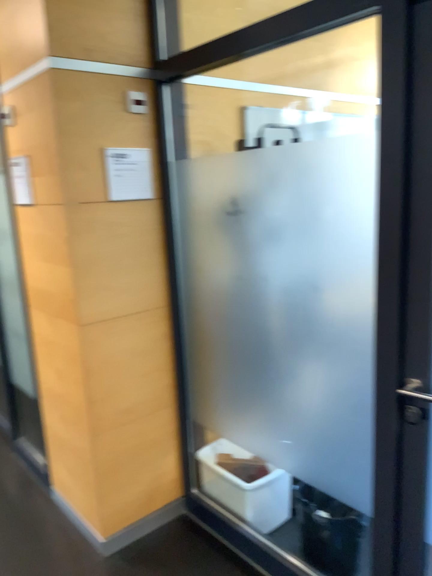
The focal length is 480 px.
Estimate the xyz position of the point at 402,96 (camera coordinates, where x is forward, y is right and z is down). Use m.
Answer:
(1.28, 0.50, -0.49)

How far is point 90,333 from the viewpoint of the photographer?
2.04 meters

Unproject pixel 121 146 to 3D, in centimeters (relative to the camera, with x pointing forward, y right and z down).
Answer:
(201, -39, -56)

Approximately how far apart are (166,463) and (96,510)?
0.38 metres

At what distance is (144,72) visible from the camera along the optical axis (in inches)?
79.4

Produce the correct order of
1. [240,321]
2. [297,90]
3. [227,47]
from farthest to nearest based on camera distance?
1. [297,90]
2. [240,321]
3. [227,47]

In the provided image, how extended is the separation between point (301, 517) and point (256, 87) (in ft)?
6.84

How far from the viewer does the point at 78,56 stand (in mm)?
1849

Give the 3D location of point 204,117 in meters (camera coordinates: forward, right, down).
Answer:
(2.24, -0.05, -0.76)

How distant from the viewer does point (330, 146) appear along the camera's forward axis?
1.50m

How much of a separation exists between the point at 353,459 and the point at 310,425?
0.20 meters

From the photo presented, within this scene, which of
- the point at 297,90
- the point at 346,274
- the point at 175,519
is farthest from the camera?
the point at 297,90

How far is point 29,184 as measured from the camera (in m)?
2.27

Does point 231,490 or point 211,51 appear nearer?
point 211,51

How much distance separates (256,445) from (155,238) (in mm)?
998

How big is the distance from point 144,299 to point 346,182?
1066mm

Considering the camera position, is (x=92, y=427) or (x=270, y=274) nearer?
(x=270, y=274)

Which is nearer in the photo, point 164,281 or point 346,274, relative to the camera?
point 346,274

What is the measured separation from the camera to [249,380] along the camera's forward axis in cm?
201

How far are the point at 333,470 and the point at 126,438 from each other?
952 millimetres

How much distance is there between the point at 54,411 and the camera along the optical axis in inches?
97.5

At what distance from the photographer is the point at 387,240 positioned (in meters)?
1.39

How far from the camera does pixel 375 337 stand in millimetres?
1445
